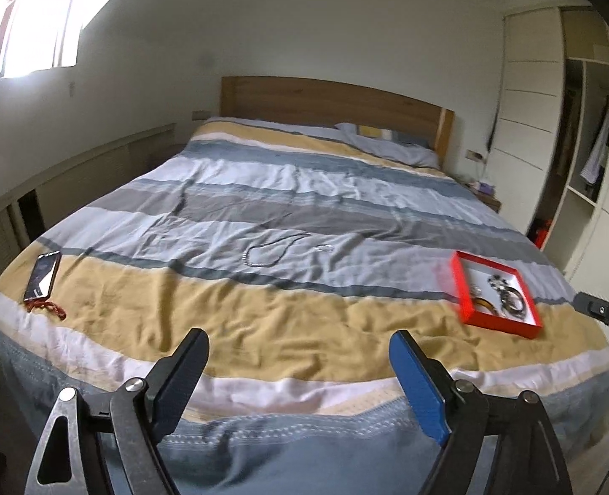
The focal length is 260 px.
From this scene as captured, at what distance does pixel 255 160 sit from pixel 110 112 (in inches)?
40.41

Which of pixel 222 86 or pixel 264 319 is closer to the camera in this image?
pixel 264 319

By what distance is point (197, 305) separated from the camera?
36.5 centimetres

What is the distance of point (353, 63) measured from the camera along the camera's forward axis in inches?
62.83

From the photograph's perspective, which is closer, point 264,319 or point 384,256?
point 264,319

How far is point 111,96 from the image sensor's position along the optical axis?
103.0 centimetres

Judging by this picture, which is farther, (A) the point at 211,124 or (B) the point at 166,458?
(A) the point at 211,124

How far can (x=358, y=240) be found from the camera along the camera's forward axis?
589 mm

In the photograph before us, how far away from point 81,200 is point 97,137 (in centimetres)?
38.1

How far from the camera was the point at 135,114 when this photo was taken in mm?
1327

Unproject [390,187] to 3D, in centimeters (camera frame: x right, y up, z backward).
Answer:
(36.4, 25.4, -103.6)

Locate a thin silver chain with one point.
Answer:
(272, 253)

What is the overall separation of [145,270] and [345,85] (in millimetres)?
1872

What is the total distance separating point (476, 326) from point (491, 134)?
224.6cm

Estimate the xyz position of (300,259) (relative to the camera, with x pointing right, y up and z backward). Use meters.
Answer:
(-0.007, -0.022, -0.502)

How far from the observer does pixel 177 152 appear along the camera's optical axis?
75.03 inches

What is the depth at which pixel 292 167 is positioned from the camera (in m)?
1.063

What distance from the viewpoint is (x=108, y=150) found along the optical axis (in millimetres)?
1171
